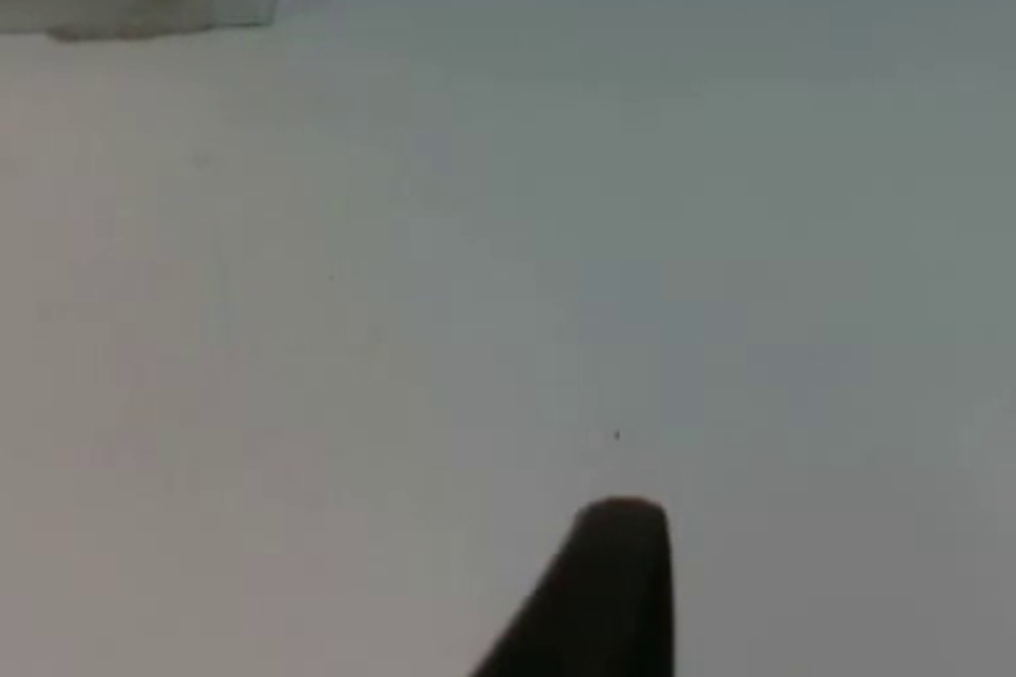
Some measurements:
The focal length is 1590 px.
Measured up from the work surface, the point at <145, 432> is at 0.0 cm.
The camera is 38.6 cm above the work surface.
